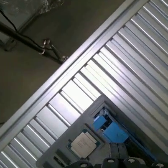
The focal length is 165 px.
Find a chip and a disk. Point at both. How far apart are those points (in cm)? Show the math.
Chip: pixel (82, 143), depth ≈ 32.7 cm
Disk: pixel (110, 130), depth ≈ 19.2 cm
Gap across the image ≈ 8.2 cm
Depth gap = 32.7 - 19.2 = 13.5 cm
Total distance = √(gap across the image² + depth gap²) = √(8.2² + 13.5²) = 15.8 cm
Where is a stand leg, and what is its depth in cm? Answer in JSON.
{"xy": [29, 42], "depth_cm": 42.6}
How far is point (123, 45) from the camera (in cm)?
36.2
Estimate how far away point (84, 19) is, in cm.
120.1
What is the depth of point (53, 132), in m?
0.35
